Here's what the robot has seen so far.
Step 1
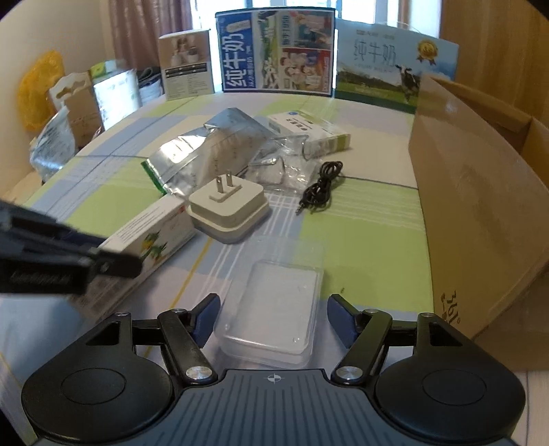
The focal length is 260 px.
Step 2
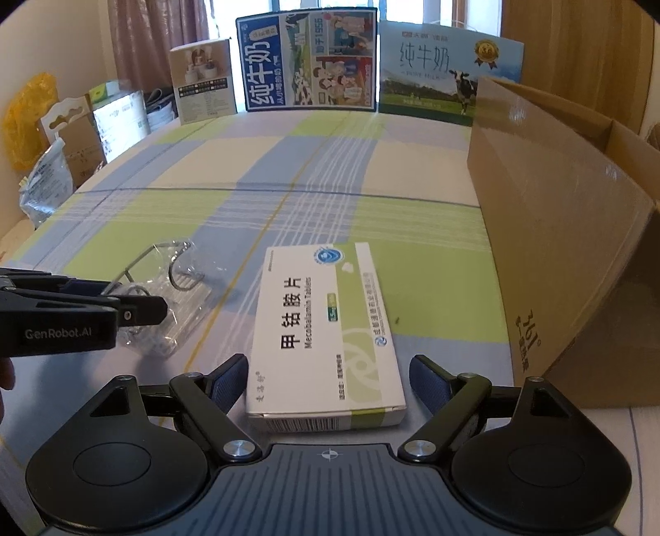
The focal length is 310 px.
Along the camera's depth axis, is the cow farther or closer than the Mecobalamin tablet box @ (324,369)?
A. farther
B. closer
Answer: A.
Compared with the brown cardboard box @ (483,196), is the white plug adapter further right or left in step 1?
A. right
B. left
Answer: B.
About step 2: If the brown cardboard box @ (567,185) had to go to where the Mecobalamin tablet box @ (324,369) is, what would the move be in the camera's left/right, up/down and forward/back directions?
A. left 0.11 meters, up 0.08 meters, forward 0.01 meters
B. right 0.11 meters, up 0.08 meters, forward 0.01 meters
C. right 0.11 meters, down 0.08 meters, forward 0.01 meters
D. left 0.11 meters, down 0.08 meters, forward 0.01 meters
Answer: D.
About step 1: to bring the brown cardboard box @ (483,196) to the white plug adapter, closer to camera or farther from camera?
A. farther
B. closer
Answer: A.
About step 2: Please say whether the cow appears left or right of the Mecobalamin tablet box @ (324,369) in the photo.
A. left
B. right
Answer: B.
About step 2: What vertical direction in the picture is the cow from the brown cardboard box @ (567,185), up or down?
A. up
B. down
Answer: A.
